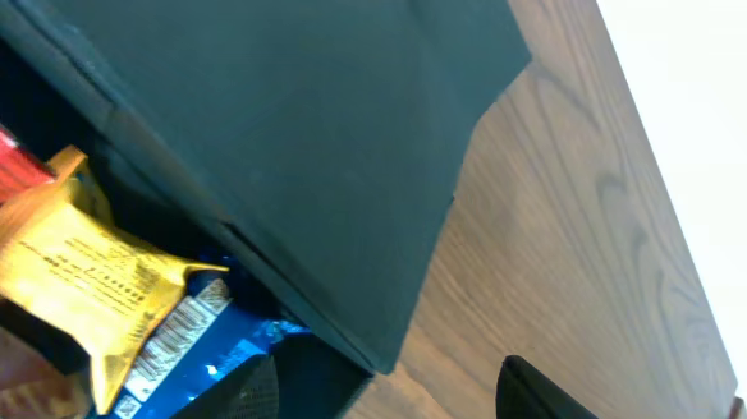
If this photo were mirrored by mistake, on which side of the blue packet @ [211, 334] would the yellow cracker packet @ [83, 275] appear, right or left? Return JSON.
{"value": "right"}
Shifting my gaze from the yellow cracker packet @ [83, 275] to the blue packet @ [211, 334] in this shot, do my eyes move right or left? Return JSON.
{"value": "right"}
